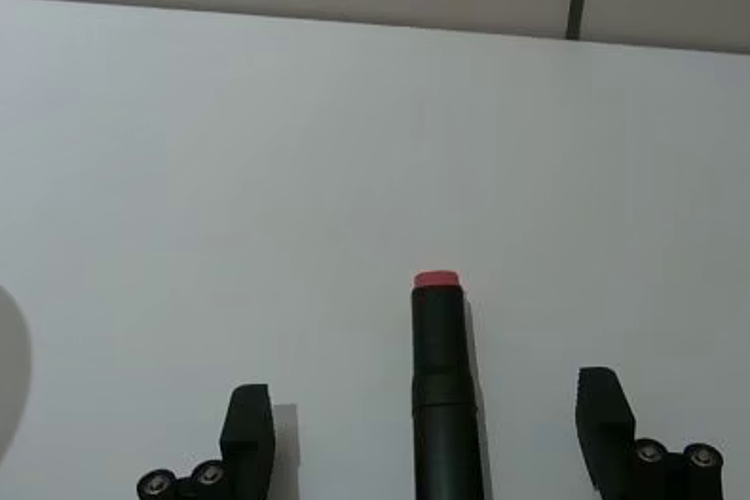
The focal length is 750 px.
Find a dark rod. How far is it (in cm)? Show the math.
Position in the image: (450, 497)
Opposite edges: (414, 414), (475, 411)
Apparent span = √((475 - 414)² + (414 - 411)²) = 61 px
Real span ≈ 1.4 cm
Distance = focal length · real span / apparent span = 750 · 1.4 / 61 = 17.2 cm
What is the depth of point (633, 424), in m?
0.151
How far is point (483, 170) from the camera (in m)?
0.243
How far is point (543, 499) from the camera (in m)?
0.186
